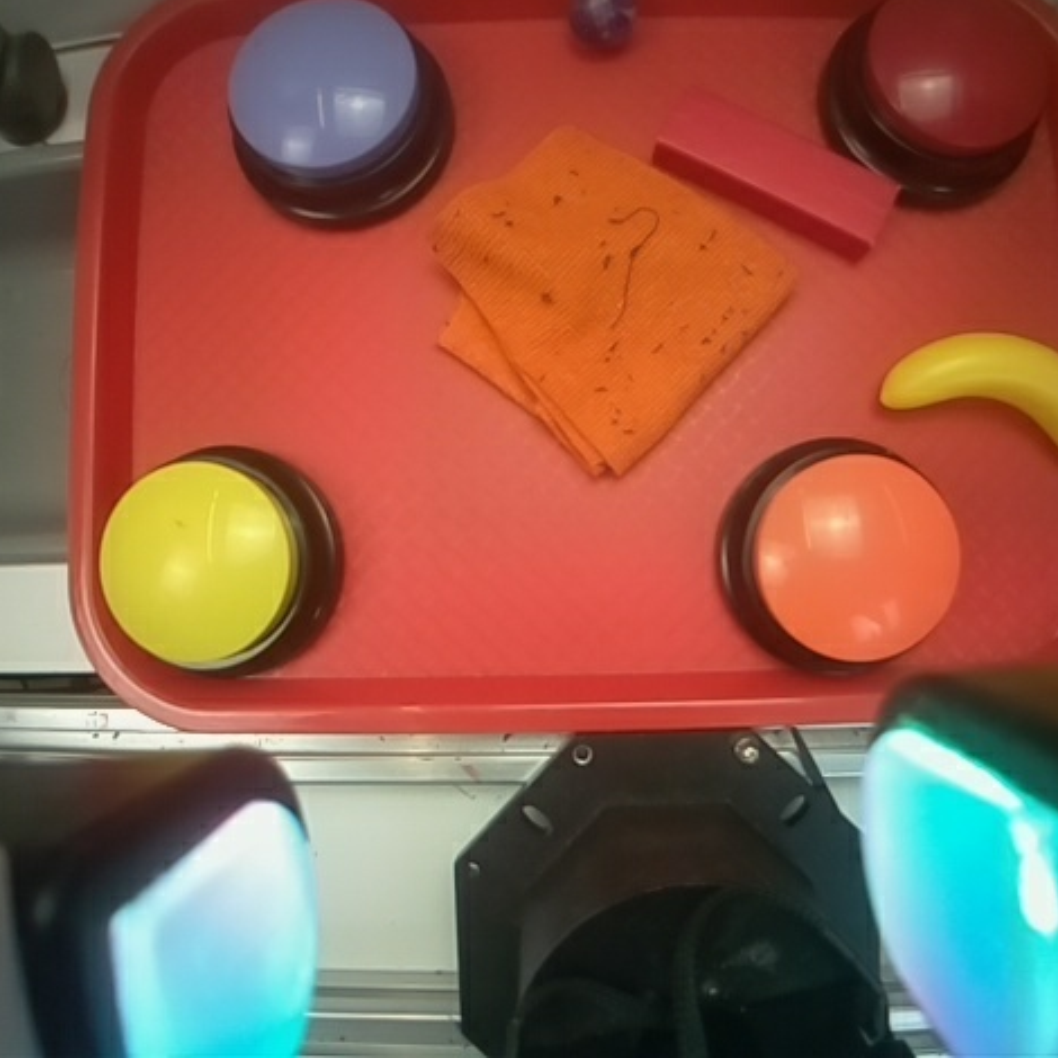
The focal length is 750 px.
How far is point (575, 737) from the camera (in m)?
0.274
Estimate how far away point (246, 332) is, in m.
0.289
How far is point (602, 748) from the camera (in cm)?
27.2
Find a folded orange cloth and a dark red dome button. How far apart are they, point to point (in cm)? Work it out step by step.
Folded orange cloth: pixel (613, 296), depth ≈ 27.7 cm
Dark red dome button: pixel (953, 79), depth ≈ 26.3 cm
Offset in the image plane ≈ 15.0 cm
Depth offset = 27.7 - 26.3 = 1.4 cm
Straight-line distance = √(offset in the image plane² + depth offset²) = √(15.0² + 1.4²) = 15.1 cm
